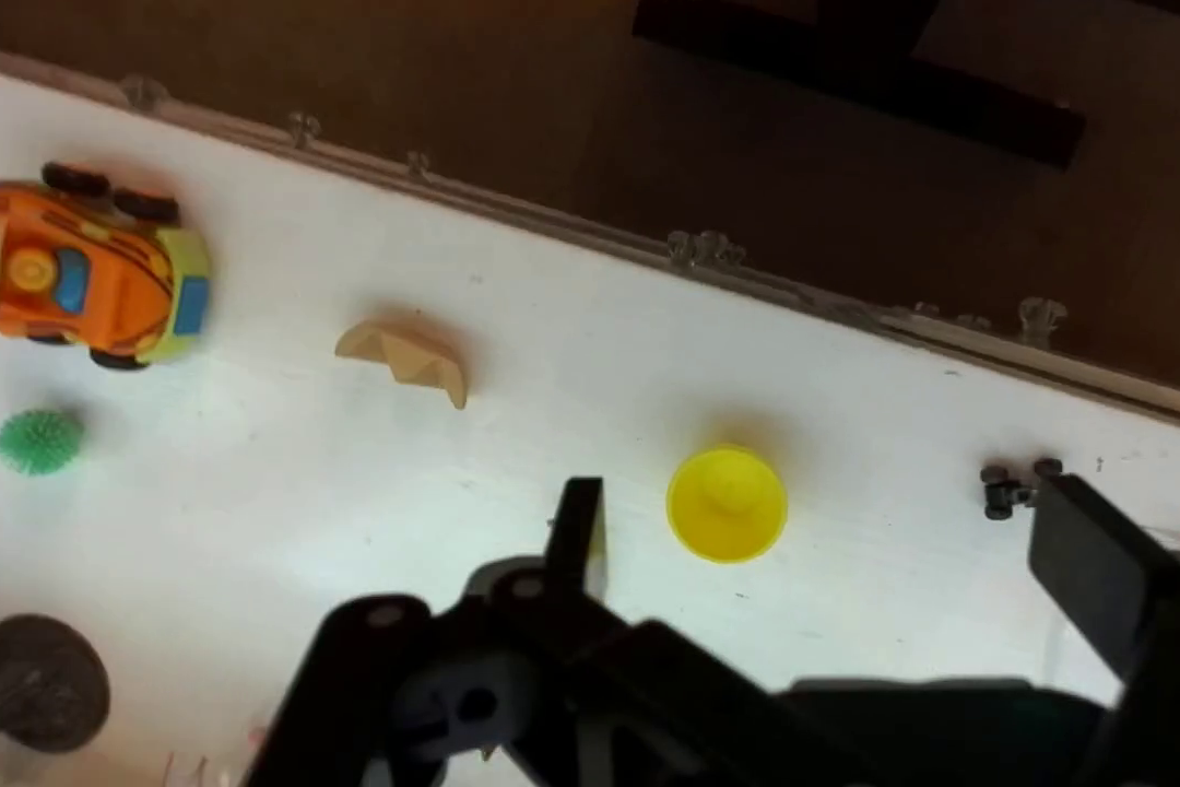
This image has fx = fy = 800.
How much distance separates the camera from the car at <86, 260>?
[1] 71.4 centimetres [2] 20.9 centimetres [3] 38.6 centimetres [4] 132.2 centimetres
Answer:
3
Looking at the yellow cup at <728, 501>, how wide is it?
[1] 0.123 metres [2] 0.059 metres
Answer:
2
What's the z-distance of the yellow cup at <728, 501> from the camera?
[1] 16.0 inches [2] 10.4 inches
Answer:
1
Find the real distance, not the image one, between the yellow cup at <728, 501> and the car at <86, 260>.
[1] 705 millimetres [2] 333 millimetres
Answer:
2
